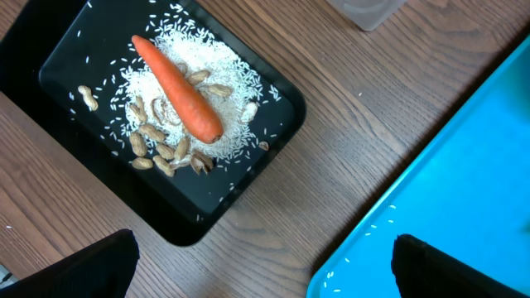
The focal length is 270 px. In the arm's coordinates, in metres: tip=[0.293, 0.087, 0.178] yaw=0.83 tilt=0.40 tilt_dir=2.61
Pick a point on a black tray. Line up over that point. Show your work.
Black tray: pixel (175, 203)
Where the gripper would land: (280, 172)
Error right in the picture ≈ -0.111 m
Error up in the picture ≈ -0.036 m
Picture right, in the arm's axes = (cos(yaw), sin(yaw)) = (cos(0.83), sin(0.83)) = (0.675, 0.738)
Picture up, in the arm's axes = (-sin(yaw), cos(yaw)) = (-0.738, 0.675)
Move = error right × picture right + error up × picture up = -0.111 × (0.675, 0.738) + (-0.036) × (-0.738, 0.675) = (-0.048, -0.106) m
New position = tip + move = (0.293, 0.087) + (-0.048, -0.106) = (0.245, -0.019) m
Length of the move = √((-0.048)² + (-0.106)²) = 0.116 m
Already lined up (within 0.02 m)? 0.116 ≥ 0.02, so no
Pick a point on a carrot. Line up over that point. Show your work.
Carrot: pixel (199, 118)
Where the gripper would land: (280, 172)
Error right in the picture ≈ -0.070 m
Error up in the picture ≈ 0.053 m
Picture right, in the arm's axes = (cos(yaw), sin(yaw)) = (cos(0.83), sin(0.83)) = (0.675, 0.738)
Picture up, in the arm's axes = (-sin(yaw), cos(yaw)) = (-0.738, 0.675)
Move = error right × picture right + error up × picture up = -0.070 × (0.675, 0.738) + 0.053 × (-0.738, 0.675) = (-0.086, -0.016) m
New position = tip + move = (0.293, 0.087) + (-0.086, -0.016) = (0.207, 0.071) m
Length of the move = √((-0.086)² + (-0.016)²) = 0.087 m
Already lined up (within 0.02 m)? 0.087 ≥ 0.02, so no
